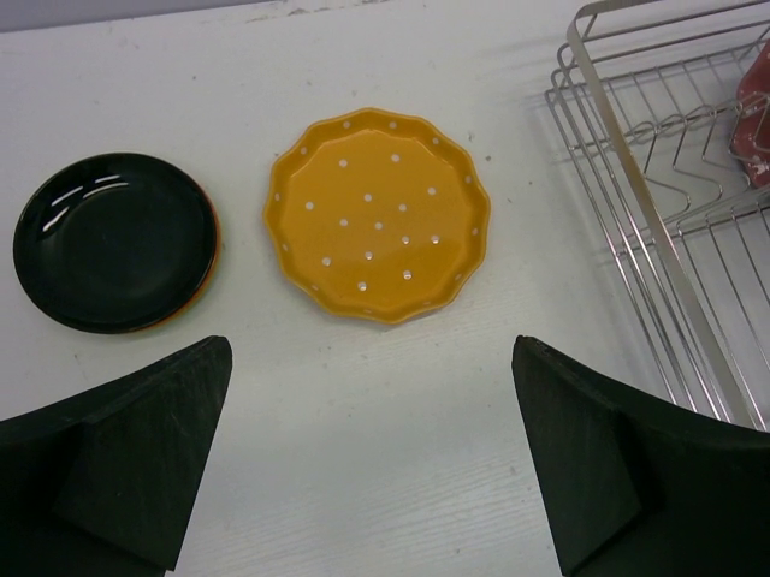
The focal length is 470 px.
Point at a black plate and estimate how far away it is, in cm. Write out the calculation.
Location: (116, 241)
Endpoints: (15, 243), (217, 243)
Apparent size = 217 - 15 = 202 px
Physical size: about 15.1 cm
Depth = focal length * physical size / apparent size = 470 * 15.1 / 202 = 35.1 cm
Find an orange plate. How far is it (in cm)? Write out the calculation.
Location: (378, 204)
Endpoints: (269, 194), (485, 237)
Apparent size = sqrt((485 - 269)^2 + (237 - 194)^2) = 220 px
Physical size: about 18.8 cm
Depth = focal length * physical size / apparent size = 470 * 18.8 / 220 = 40.2 cm
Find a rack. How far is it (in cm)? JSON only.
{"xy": [643, 102], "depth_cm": 48.1}
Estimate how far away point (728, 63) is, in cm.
50.4
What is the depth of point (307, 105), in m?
0.438
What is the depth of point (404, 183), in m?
0.422
